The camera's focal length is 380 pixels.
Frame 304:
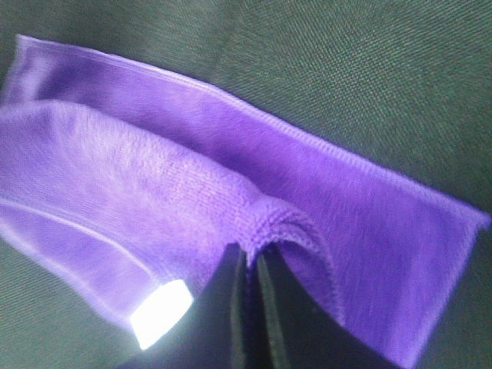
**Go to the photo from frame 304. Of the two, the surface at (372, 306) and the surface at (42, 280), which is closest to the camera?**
The surface at (372, 306)

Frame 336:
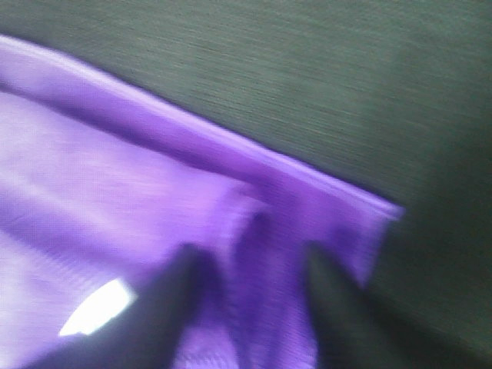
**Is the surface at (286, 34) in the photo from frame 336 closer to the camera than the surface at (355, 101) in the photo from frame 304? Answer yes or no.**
Yes

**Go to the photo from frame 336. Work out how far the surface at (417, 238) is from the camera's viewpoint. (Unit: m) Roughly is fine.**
0.14 meters

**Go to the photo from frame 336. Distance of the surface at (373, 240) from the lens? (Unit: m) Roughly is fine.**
0.14 meters

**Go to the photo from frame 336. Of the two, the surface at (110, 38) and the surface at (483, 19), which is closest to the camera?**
The surface at (483, 19)

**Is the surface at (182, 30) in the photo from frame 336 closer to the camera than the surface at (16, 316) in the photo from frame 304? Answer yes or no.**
Yes

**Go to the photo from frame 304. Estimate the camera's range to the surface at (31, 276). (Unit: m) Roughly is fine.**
0.24 meters

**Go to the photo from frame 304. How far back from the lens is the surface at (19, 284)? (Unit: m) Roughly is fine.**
0.25 meters

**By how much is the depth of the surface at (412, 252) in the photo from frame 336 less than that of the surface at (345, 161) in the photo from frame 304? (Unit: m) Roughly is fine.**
0.06 meters

